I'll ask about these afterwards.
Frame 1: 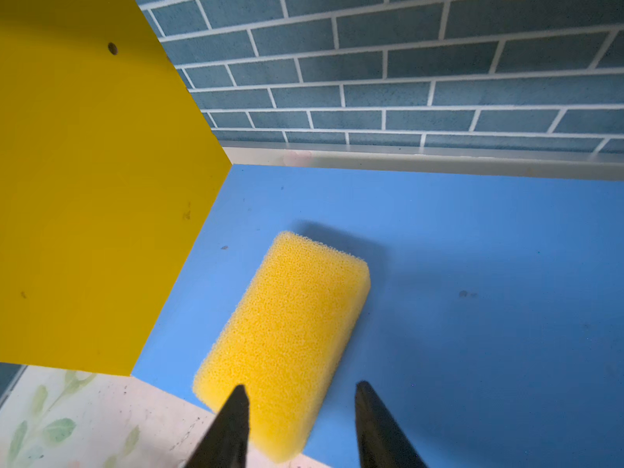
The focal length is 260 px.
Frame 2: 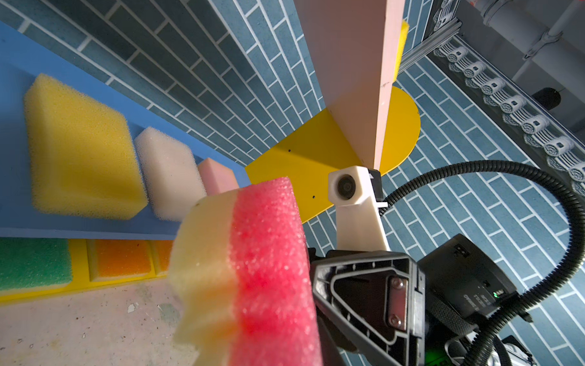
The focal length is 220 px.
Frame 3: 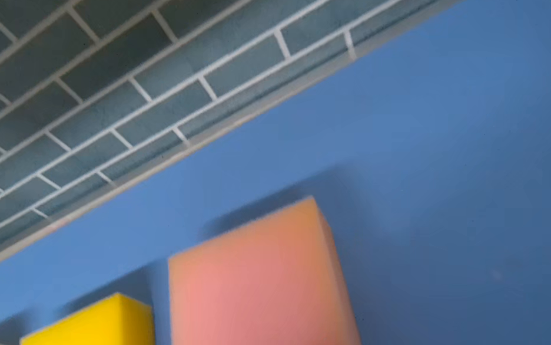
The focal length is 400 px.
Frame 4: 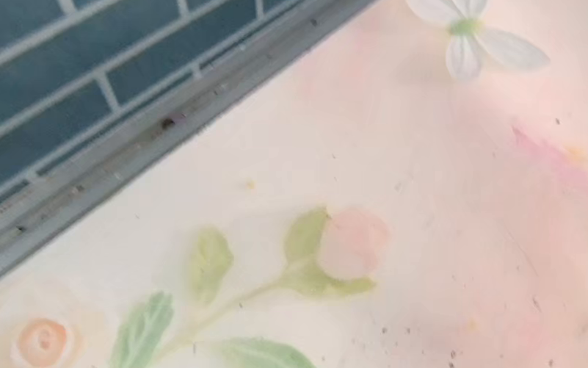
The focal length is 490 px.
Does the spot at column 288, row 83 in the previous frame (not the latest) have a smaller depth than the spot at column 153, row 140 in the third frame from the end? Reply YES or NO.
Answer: NO
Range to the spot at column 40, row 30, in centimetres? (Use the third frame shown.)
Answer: 38.2
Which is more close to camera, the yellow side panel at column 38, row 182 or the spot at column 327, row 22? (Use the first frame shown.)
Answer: yellow side panel at column 38, row 182
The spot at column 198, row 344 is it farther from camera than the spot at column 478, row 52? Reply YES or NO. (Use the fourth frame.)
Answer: NO
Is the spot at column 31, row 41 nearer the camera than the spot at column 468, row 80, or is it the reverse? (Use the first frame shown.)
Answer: spot at column 31, row 41
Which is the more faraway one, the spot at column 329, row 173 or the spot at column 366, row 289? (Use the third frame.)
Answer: spot at column 329, row 173
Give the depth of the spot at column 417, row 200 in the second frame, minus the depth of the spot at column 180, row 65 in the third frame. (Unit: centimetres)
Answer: 31.1
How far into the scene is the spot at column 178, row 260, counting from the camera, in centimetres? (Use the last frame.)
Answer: 29.5
